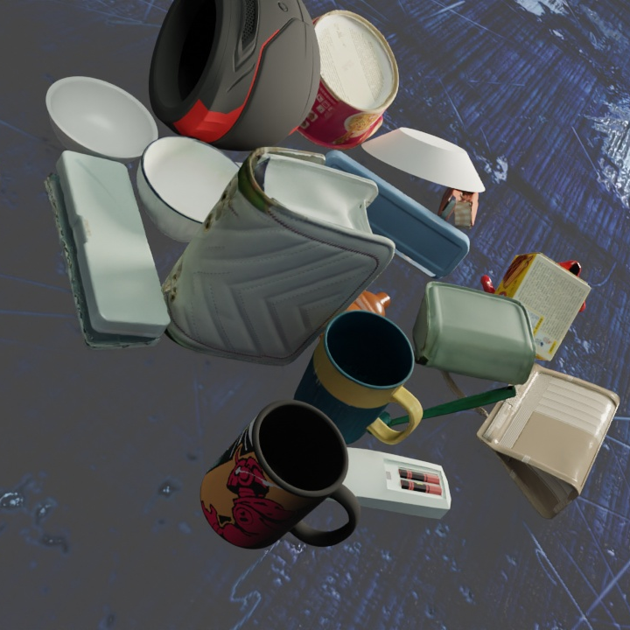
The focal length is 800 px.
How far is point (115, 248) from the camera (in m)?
0.686
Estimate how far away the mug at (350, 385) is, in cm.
72.3
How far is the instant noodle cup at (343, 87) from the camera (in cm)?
103.5
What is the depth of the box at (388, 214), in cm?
97.5
